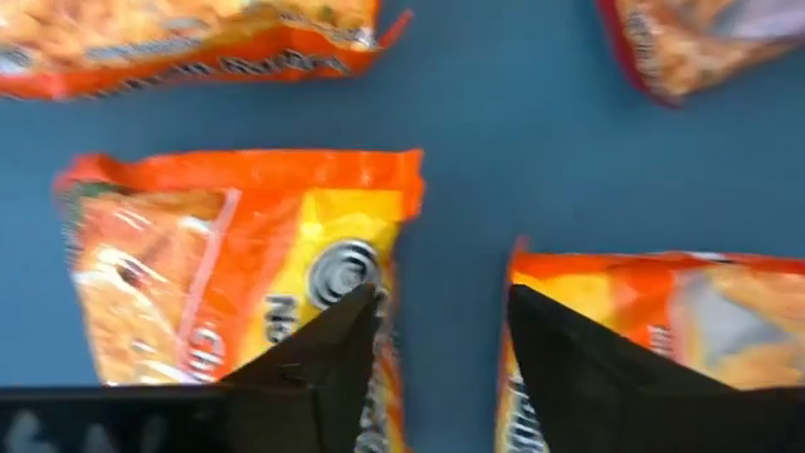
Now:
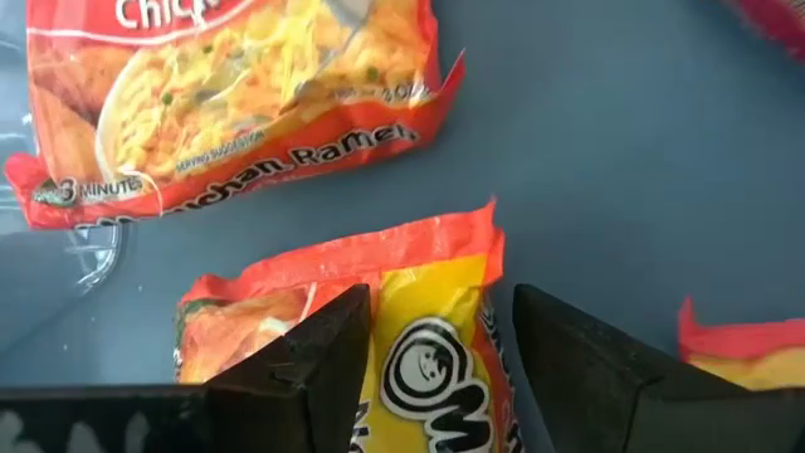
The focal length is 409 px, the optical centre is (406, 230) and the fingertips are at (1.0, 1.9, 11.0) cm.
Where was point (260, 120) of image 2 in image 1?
[197, 24]
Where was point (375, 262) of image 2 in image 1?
[300, 179]
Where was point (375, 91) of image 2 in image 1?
[324, 27]
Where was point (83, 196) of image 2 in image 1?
out of view
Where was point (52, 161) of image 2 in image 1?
out of view
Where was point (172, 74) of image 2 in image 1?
out of view
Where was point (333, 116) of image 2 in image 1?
[274, 35]
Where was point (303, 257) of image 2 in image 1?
[222, 160]
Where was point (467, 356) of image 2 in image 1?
[380, 272]
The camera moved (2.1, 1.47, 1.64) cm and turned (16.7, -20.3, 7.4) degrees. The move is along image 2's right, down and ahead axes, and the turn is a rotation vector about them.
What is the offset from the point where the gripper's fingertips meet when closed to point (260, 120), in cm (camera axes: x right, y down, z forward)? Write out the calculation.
Match in image 1: (197, 24)
Lens distortion: small
Without the rotation = (197, 24) rotated by (-16.7, 20.3, -7.4) degrees = (354, 186)
Parallax in x = 354 - 260 = 94 px
Pixels from centre = 354 - 406 = -52 px
Depth = (focal length * move right - pixels from centre * move ahead) / parallax = (409 * 2.1 - (-52) * 1.64) / 94 = (858.9 - (-85.28)) / 94 = 944.18 / 94 = 10.0 cm
Right of the camera = (x - centre x) * depth / focal length = (260 - 406) * 10.0 / 409 = -3.6 cm
Down from the camera = (y - centre y) * depth / focal length = (120 - 230) * 10.0 / 409 = -2.7 cm
From the fingertips = (right, down, depth) - fingertips = (-3.6, -2.7, 10.0) - (1.0, 1.9, 11.0) = (-4.6, -4.6, -1.0) cm
Would closing now pinch that exact spot? no
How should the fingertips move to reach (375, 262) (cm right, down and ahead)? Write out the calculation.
Match in image 1: (300, 179)
Lens distortion: small
Without the rotation = (300, 179) rotated by (-16.7, 20.3, -7.4) degrees = (450, 304)
Parallax in x = 450 - 375 = 75 px
Pixels from centre = 450 - 406 = 44 px
Depth = (focal length * move right - pixels from centre * move ahead) / parallax = (409 * 2.1 - 44 * 1.64) / 75 = (858.9 - 72.16) / 75 = 786.74 / 75 = 10.5 cm
Right of the camera = (x - centre x) * depth / focal length = (375 - 406) * 10.5 / 409 = -0.8 cm
Down from the camera = (y - centre y) * depth / focal length = (262 - 230) * 10.5 / 409 = 0.8 cm
From the fingertips = (right, down, depth) - fingertips = (-0.8, 0.8, 10.5) - (1.0, 1.9, 11.0) = (-1.8, -1.1, -0.5) cm
Would closing now pinch that exact spot? maybe
